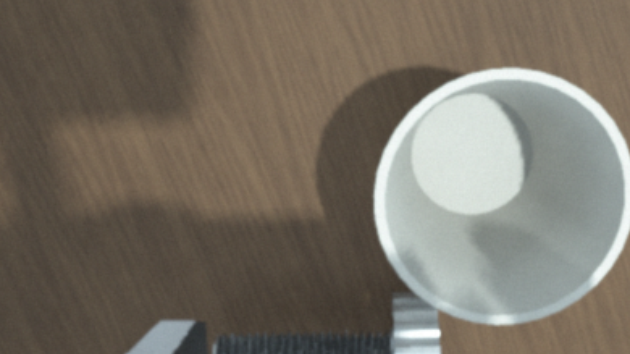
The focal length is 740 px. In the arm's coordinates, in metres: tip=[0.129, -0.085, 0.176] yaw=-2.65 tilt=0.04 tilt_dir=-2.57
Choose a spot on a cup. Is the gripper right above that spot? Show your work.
Cup: at (504, 196)
Spot straight below the gripper: (420, 199)
Error right in the image ≈ 0.036 m
Error up in the image ≈ -0.003 m
Image right, in the arm's axes = (cos(yaw), sin(yaw)) = (cos(-2.65), sin(-2.65)) = (-0.882, -0.472)
Image up, in the arm's axes = (-sin(yaw), cos(yaw)) = (0.472, -0.882)
Move = error right × image right + error up × image up = 0.036 × (-0.882, -0.472) + (-0.003) × (0.472, -0.882) = (-0.033, -0.014) m
Goal = tip + move = (0.129, -0.085) + (-0.033, -0.014) = (0.096, -0.099) m
Distance to move = √((-0.033)² + (-0.014)²) = 0.036 m
Lined up (within 0.02 m)? 0.036 ≥ 0.02, so no
